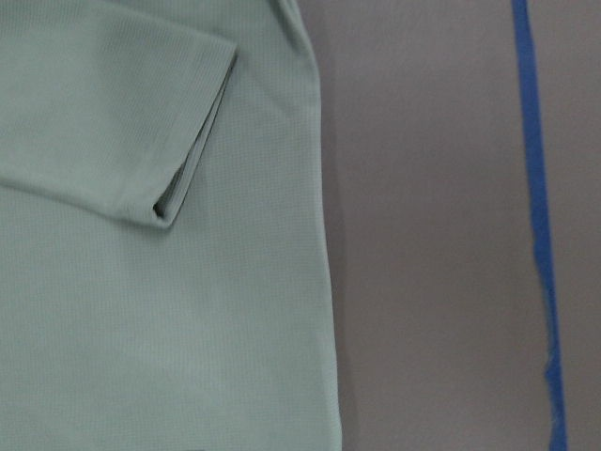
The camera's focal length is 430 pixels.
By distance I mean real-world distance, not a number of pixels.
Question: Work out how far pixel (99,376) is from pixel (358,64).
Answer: 0.236 m.

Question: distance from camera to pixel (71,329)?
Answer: 0.259 m.

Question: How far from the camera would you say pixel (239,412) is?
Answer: 0.248 m.

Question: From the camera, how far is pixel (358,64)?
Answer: 0.246 m.

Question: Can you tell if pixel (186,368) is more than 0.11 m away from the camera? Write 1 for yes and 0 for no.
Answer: 1

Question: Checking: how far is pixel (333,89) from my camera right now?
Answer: 0.247 m.

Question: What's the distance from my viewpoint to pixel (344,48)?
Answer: 0.247 m.

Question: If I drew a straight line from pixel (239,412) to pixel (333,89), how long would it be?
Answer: 0.191 m.

